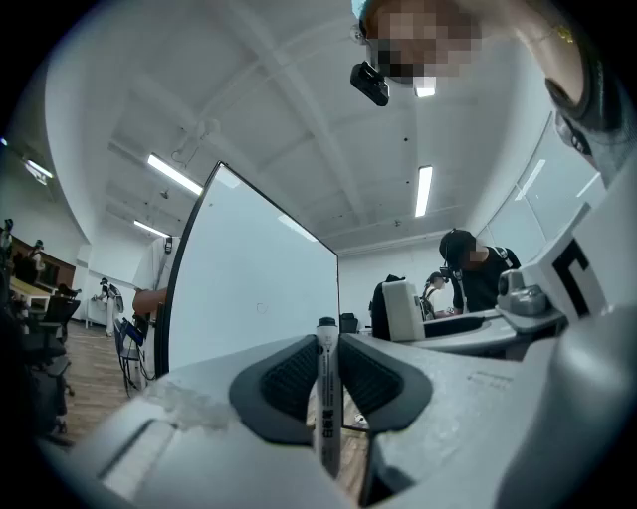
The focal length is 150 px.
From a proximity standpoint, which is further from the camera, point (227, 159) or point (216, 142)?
point (227, 159)

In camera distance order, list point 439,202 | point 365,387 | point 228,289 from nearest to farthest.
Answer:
1. point 365,387
2. point 228,289
3. point 439,202

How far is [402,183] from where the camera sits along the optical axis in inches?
111.81

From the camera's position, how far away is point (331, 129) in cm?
203.6

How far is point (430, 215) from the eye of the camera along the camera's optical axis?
344.7cm

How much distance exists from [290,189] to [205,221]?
3.007 meters

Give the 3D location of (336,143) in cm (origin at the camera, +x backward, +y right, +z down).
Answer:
(-224.5, 28.9, -196.1)

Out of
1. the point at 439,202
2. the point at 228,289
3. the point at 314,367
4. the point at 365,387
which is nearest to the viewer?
the point at 365,387

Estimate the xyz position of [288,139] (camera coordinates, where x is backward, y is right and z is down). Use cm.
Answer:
(-218.1, -55.5, -201.6)

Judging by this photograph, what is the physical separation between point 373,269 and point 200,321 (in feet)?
13.710

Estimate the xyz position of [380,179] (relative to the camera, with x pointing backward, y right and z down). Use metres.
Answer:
(-2.829, 1.269, -1.614)

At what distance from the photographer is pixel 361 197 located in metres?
3.288

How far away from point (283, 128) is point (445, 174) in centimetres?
334.7

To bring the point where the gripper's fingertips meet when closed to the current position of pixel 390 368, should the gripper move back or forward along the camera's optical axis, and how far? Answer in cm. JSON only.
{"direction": "back", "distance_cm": 5.7}

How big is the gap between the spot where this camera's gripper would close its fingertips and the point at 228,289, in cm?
55.5

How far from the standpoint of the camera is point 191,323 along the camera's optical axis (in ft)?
1.227

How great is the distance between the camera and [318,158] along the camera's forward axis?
8.262ft

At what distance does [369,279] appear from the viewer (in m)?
4.031

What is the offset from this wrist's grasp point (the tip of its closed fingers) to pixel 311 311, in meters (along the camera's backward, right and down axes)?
(-0.882, -0.071, 0.330)

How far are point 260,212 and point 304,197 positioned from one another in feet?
9.350

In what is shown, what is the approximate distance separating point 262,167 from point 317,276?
2.689 metres

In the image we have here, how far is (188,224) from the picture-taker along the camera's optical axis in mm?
416

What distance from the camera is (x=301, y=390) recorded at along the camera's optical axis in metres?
0.076

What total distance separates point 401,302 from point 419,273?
4366 mm

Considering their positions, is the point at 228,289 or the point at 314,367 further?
the point at 228,289

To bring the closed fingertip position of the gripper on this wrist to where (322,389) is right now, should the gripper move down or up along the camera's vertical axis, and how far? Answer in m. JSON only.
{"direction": "down", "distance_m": 0.046}

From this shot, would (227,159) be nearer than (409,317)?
No
